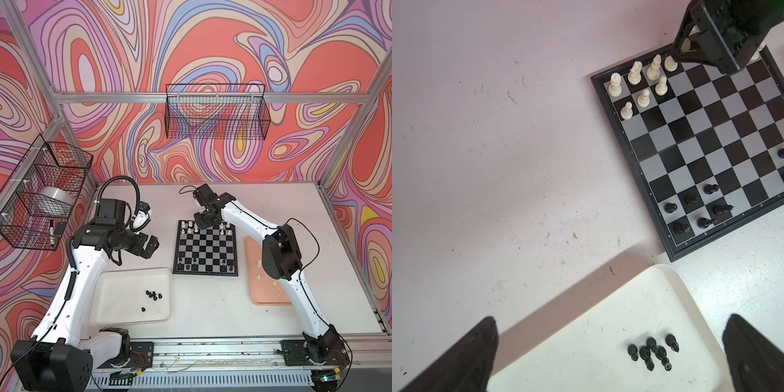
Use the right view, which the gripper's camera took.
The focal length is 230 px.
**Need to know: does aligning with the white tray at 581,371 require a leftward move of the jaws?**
yep

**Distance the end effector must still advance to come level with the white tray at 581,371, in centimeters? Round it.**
10

